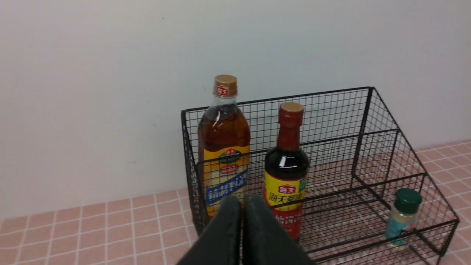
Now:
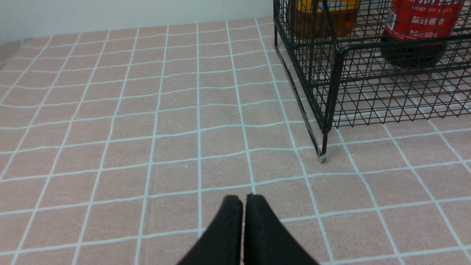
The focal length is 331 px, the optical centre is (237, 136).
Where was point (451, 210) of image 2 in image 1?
out of view
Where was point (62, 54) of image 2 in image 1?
[16, 243]
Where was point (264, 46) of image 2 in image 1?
[185, 222]
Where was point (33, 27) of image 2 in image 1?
out of view
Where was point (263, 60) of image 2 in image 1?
[185, 237]
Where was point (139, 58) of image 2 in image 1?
[85, 242]
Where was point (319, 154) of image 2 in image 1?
out of view
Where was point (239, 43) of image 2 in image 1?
[166, 219]
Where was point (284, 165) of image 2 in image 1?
out of view
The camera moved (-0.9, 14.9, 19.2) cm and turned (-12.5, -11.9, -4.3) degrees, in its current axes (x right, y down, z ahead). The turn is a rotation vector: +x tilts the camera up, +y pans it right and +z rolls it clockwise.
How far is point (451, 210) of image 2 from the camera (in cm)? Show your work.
Same point in image 1: out of view, so can't triangulate
Depth ≈ 26.7 cm
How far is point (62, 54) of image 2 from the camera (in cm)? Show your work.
Same point in image 1: (16, 243)
Lens distortion: small
Corrected for the turn = (16, 243) rotated by (12.5, 11.9, 4.3) degrees = (107, 148)
Disparity in y = 148 - 54 = 94 px
Pixels from centre = 148 - 136 = 12 px
Depth = (focal length × move down - pixels from centre × move ahead) / disparity = (331 × 14.9 - 12 × 19.2) / 94 = (4931.9 - 230.4) / 94 = 4701.5 / 94 = 50.0 cm
